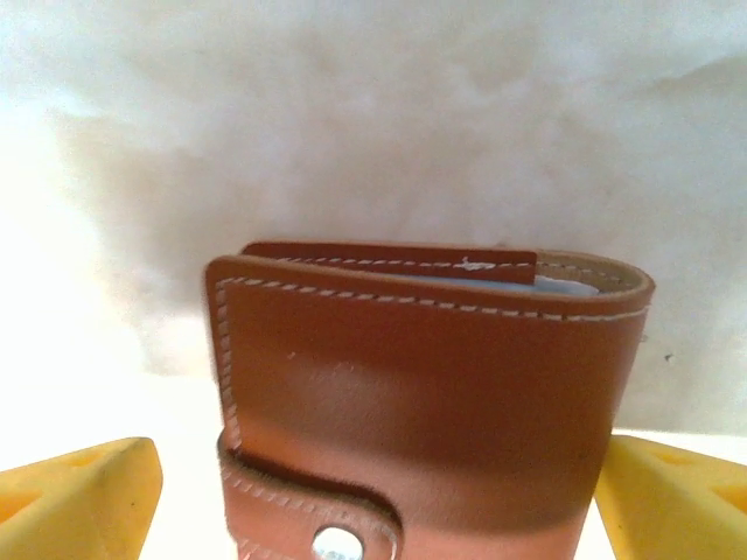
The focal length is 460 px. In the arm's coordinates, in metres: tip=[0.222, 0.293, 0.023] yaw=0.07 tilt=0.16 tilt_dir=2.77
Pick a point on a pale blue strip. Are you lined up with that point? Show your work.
Pale blue strip: pixel (572, 284)
Spot straight below the gripper: (376, 458)
Gap right in the picture: about 0.035 m
Gap up in the picture: about 0.037 m
Picture right, in the arm's axes = (cos(yaw), sin(yaw)) = (cos(0.07), sin(0.07)) = (0.998, 0.070)
Picture up, in the arm's axes = (-sin(yaw), cos(yaw)) = (-0.070, 0.998)
Move = gap right * picture right + gap up * picture up = 0.035 * (0.998, 0.070) + 0.037 * (-0.070, 0.998) = (0.032, 0.039) m
New position = tip + move = (0.222, 0.293) + (0.032, 0.039) = (0.254, 0.332) m
Distance to move = sqrt(0.032^2 + 0.039^2) = 0.050 m
Lined up (within 0.02 m)? 0.050 >= 0.02, so no
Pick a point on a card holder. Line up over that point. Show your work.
Card holder: pixel (432, 385)
Spot straight below the gripper: (376, 458)
Gap right in the picture: about 0.011 m
Gap up in the picture: about 0.024 m
Picture right, in the arm's axes = (cos(yaw), sin(yaw)) = (cos(0.07), sin(0.07)) = (0.998, 0.070)
Picture up, in the arm's axes = (-sin(yaw), cos(yaw)) = (-0.070, 0.998)
Move = gap right * picture right + gap up * picture up = 0.011 * (0.998, 0.070) + 0.024 * (-0.070, 0.998) = (0.009, 0.025) m
New position = tip + move = (0.222, 0.293) + (0.009, 0.025) = (0.231, 0.318) m
Distance to move = sqrt(0.009^2 + 0.025^2) = 0.027 m
Already lined up (within 0.02 m)? 0.027 >= 0.02, so no
